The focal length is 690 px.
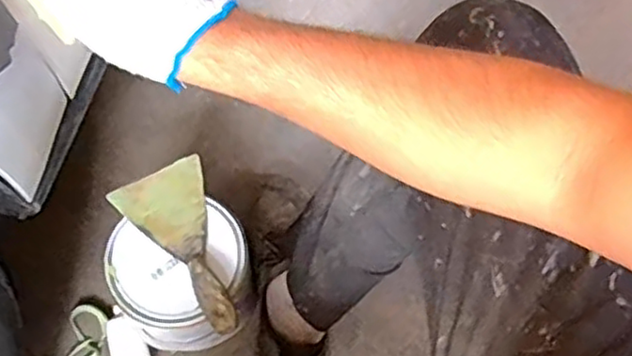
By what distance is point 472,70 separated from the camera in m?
0.36

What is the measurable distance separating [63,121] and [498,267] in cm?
49.0

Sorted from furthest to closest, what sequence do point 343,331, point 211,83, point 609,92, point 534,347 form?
point 343,331
point 534,347
point 211,83
point 609,92

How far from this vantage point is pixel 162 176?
2.648ft

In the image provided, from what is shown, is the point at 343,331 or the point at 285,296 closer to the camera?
the point at 285,296

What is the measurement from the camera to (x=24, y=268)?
0.92 meters

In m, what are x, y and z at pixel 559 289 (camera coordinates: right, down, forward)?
(0.169, 0.077, 0.479)

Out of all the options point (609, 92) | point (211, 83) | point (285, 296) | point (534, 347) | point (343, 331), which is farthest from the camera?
point (343, 331)

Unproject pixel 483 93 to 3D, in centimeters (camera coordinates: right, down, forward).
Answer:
(8.6, -4.3, 35.3)

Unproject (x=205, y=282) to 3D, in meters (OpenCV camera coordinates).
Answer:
(-0.119, 0.112, 0.741)

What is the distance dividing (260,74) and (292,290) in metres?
0.43

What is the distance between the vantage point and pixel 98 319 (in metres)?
0.88

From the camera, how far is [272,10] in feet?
3.55

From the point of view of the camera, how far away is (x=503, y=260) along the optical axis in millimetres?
484

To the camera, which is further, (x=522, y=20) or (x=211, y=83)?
(x=522, y=20)

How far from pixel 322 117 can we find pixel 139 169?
624mm

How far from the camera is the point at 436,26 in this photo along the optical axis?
0.55m

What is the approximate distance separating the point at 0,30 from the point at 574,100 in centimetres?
42.4

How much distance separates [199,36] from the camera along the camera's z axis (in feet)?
1.23

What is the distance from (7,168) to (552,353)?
48.8 cm

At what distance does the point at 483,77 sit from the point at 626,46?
84.7cm

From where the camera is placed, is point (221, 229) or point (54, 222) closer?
point (221, 229)

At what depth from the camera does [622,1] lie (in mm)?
1102
